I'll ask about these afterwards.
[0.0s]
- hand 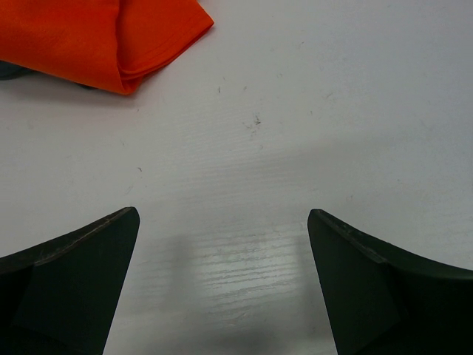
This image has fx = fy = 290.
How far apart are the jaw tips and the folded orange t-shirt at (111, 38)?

Approx. 0.160 m

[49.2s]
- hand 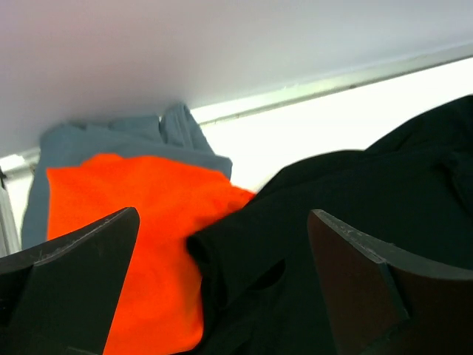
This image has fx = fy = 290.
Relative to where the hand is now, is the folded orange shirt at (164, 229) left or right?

Left

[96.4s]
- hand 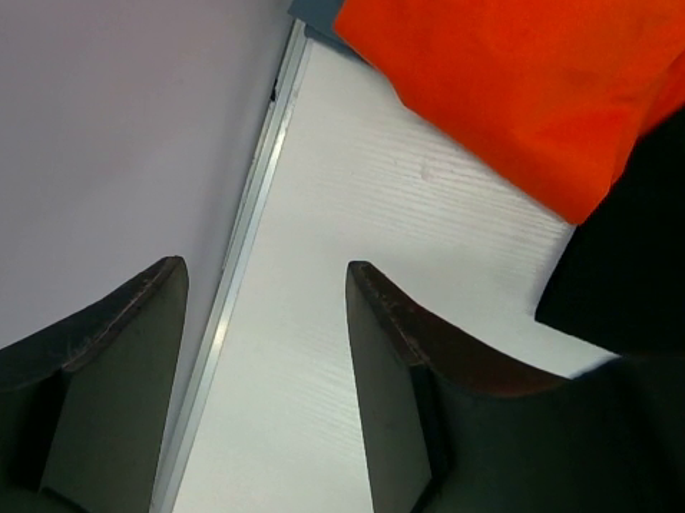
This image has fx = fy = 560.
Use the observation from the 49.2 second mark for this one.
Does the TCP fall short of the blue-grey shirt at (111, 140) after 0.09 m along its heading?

Yes

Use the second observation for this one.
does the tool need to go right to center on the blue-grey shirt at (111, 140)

No

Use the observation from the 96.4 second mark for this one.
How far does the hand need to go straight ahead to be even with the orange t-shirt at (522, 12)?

Approx. 0.156 m

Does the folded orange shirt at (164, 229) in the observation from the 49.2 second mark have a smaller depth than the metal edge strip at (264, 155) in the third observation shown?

Yes

